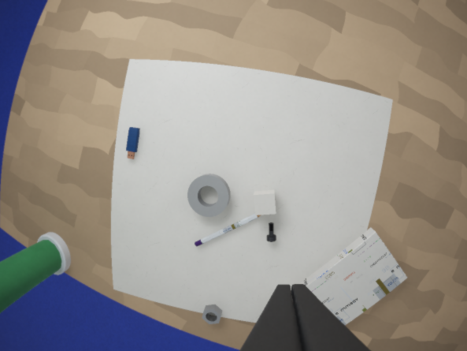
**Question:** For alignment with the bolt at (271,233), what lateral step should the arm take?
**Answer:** Approximately 0.8 cm left.

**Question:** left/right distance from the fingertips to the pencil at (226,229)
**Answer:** It comes to 7.8 cm left.

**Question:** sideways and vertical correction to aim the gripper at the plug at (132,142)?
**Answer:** Correction is 23.0 cm left and 7.7 cm up.

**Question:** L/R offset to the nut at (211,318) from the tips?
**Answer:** Around 11.5 cm left.

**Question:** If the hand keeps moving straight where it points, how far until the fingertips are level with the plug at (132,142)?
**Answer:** The plug at (132,142): 29.1 cm.

